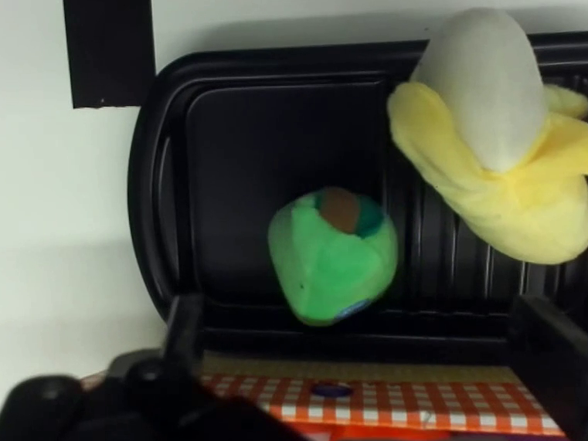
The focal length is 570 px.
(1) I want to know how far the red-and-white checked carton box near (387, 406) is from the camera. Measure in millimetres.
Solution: 222
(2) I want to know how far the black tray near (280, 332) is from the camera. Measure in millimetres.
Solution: 292
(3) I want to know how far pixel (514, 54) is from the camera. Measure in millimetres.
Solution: 218
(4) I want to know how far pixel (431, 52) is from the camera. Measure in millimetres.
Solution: 228
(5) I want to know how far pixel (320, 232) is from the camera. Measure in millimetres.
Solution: 256
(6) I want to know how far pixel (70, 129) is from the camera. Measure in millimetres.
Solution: 312
